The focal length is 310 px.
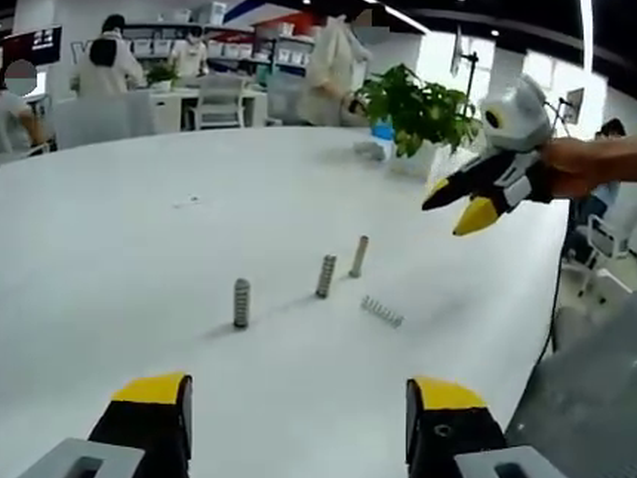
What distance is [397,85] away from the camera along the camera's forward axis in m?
0.809

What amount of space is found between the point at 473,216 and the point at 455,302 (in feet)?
0.535

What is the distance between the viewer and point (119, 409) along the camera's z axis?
0.227ft

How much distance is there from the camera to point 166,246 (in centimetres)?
40.3

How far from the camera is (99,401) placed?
18.8cm

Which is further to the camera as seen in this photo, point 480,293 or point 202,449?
point 480,293

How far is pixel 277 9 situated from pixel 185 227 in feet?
20.343

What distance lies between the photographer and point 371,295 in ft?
1.273

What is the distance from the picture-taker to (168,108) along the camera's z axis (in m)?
2.454

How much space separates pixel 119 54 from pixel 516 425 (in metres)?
2.690

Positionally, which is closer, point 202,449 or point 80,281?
point 202,449

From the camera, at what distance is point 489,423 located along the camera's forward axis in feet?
0.228

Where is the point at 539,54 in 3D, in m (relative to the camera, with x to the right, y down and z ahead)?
(3.860, -3.153, 3.670)

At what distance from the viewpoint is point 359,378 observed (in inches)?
10.69

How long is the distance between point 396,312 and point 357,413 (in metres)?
0.152

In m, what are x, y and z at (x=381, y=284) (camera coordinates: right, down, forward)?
(0.084, 0.061, 0.411)

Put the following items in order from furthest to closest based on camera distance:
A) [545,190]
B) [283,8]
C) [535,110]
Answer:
[283,8] → [545,190] → [535,110]

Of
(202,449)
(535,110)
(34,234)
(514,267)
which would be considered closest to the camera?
(202,449)

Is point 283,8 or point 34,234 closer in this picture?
point 34,234

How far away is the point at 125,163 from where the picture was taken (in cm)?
67.7

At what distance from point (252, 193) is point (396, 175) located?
0.481 meters

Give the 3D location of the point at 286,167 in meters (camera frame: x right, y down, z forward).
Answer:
(-0.082, -0.184, 0.793)

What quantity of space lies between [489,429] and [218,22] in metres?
5.978
